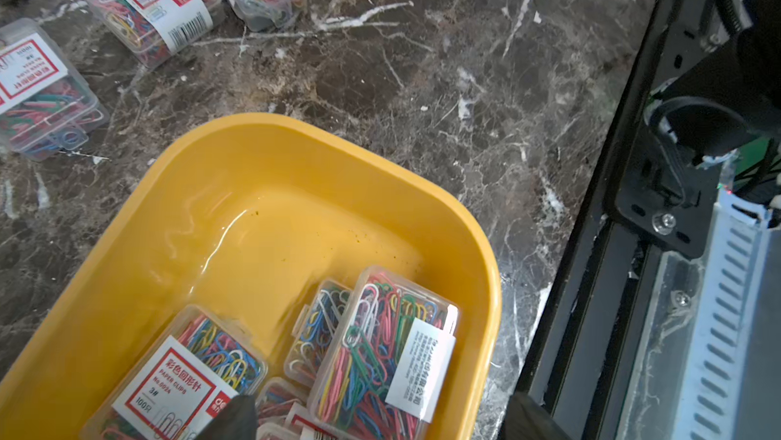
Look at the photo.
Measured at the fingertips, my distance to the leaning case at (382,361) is 5 cm.
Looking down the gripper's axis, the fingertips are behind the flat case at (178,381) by 4 cm.
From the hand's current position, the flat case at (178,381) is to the left.
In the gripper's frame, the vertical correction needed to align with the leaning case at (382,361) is 3 cm down.
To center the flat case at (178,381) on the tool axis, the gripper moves 9 cm left and 4 cm down.
